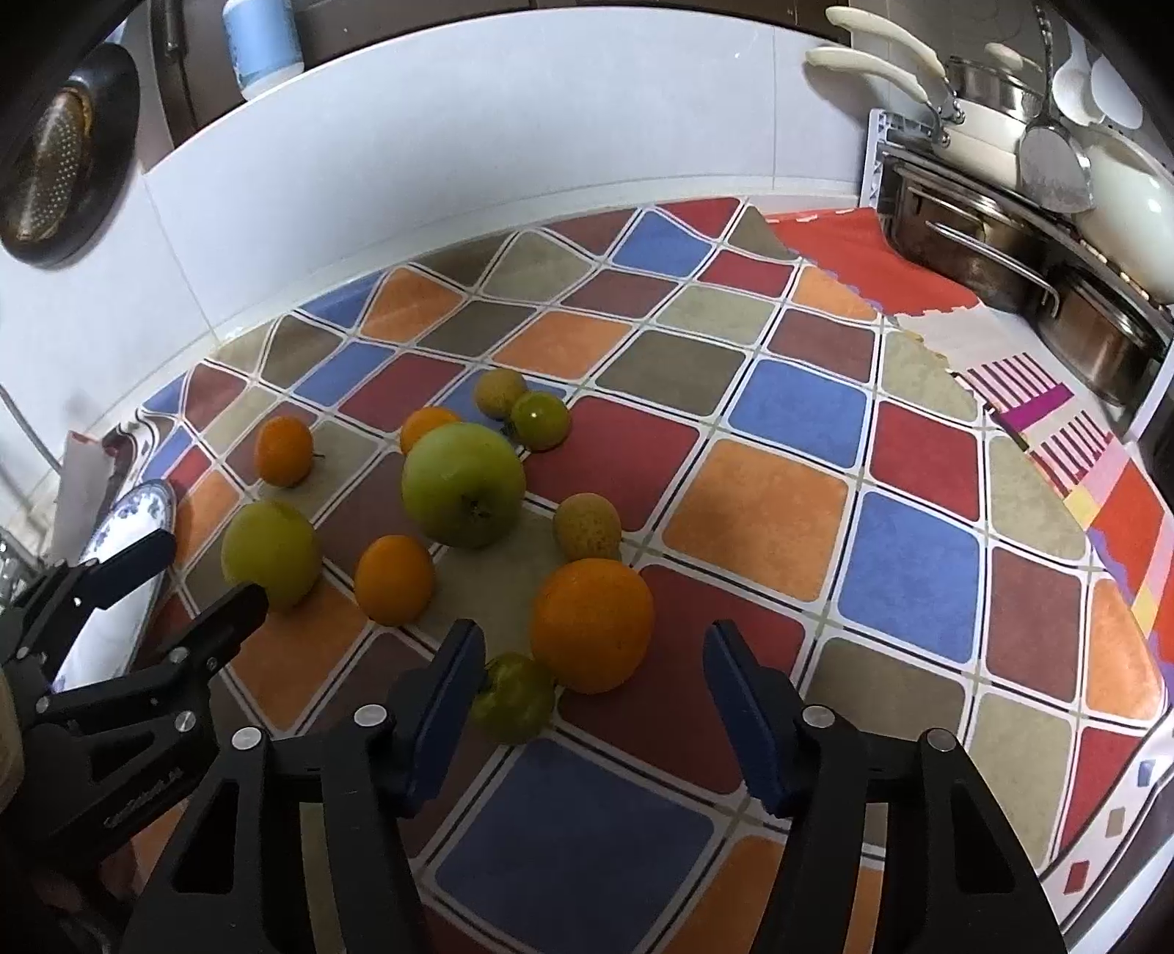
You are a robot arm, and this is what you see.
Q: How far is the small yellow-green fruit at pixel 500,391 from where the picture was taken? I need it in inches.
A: about 8.5 in
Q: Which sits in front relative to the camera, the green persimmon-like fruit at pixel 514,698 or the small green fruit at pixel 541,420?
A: the green persimmon-like fruit
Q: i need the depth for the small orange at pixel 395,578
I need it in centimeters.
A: about 15.1 cm
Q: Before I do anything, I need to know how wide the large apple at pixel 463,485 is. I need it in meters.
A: about 0.048 m
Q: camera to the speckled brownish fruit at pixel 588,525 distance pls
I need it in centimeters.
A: about 16.2 cm
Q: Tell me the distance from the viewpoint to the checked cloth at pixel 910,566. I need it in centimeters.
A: about 15.6 cm
